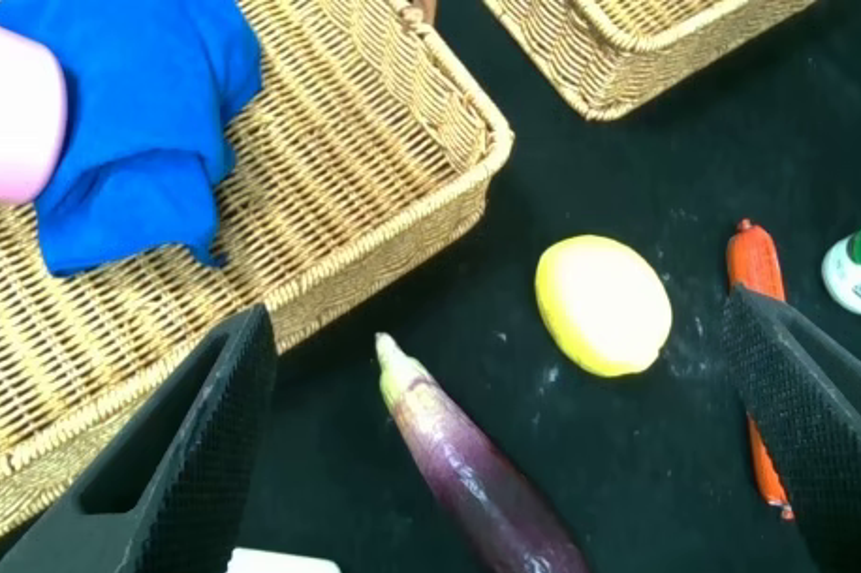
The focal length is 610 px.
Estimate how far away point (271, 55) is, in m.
0.38
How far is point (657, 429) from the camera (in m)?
0.35
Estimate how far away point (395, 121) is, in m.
0.38
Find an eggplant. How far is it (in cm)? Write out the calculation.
Location: (484, 491)
Edge pixels: (443, 508), (506, 460)
Size in pixels = sqrt((506 - 443)^2 + (508 - 460)^2) = 79 px
True size: about 3.8 cm
Distance = focal length * true size / size in pixels = 610 * 3.8 / 79 = 29.3 cm
